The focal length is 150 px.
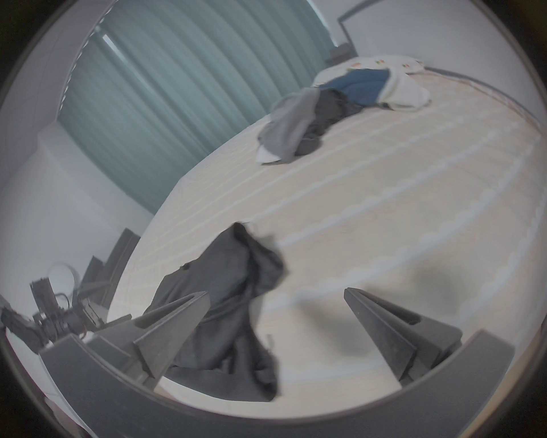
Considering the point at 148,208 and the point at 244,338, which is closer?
the point at 244,338

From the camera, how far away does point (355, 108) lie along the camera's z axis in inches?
12.27

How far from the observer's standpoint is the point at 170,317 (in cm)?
5.1

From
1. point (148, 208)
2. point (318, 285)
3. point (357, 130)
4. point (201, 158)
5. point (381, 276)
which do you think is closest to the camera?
point (381, 276)

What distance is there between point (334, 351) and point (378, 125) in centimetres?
38.9

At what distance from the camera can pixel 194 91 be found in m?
1.034

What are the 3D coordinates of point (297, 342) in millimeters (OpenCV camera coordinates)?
(23, 119, 116)

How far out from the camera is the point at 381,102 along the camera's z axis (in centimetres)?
24.9

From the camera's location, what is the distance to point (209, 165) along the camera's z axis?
0.852 m

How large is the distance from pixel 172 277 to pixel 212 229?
143mm

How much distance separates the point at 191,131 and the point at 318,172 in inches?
66.06

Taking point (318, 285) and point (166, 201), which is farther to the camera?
point (166, 201)

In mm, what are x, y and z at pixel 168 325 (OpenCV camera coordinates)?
(-47, 47, 48)

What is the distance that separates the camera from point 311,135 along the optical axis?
0.292 m

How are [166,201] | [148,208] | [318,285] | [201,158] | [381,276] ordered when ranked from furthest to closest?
[148,208], [201,158], [166,201], [318,285], [381,276]

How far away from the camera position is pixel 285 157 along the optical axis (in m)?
0.309

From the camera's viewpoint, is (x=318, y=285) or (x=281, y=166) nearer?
(x=318, y=285)

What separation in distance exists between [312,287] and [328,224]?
3.17 inches

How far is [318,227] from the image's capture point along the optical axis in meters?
0.186

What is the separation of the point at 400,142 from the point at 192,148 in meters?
1.849

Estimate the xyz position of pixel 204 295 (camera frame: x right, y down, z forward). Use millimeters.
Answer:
(-45, 49, 84)

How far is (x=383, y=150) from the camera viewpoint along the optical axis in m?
0.198

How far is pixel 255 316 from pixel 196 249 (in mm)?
229
